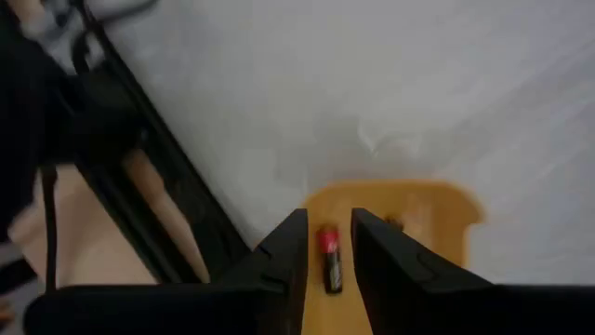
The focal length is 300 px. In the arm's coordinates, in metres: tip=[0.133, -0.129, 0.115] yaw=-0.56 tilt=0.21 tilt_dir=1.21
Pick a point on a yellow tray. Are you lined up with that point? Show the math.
Yellow tray: at (418, 219)
Going straight down, the gripper lands at: (320, 173)
Offset right in the image ≈ 0.072 m
Offset up in the image ≈ -0.033 m
Image right, in the arm's axes = (cos(yaw), sin(yaw)) = (cos(-0.56), sin(-0.56)) = (0.847, -0.531)
Image up, in the arm's axes = (-sin(yaw), cos(yaw)) = (0.531, 0.847)
Move = offset right × image right + offset up × image up = 0.072 × (0.847, -0.531) + (-0.033) × (0.531, 0.847) = (0.043, -0.066) m
Target = tip + move = (0.133, -0.129) + (0.043, -0.066) = (0.176, -0.195) m
Distance to move = √(0.043² + (-0.066)²) = 0.079 m
Lined up (within 0.02 m)? 0.079 ≥ 0.02, so no
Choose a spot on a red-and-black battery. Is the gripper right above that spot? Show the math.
Red-and-black battery: at (328, 258)
Going straight down, the gripper lands at: (320, 173)
Offset right in the image ≈ 0.005 m
Offset up in the image ≈ -0.059 m
Image right, in the arm's axes = (cos(yaw), sin(yaw)) = (cos(-0.56), sin(-0.56)) = (0.847, -0.531)
Image up, in the arm's axes = (-sin(yaw), cos(yaw)) = (0.531, 0.847)
Move = offset right × image right + offset up × image up = 0.005 × (0.847, -0.531) + (-0.059) × (0.531, 0.847) = (-0.027, -0.053) m
Target = tip + move = (0.133, -0.129) + (-0.027, -0.053) = (0.106, -0.182) m
Distance to move = √((-0.027)² + (-0.053)²) = 0.059 m
Lined up (within 0.02 m)? 0.059 ≥ 0.02, so no
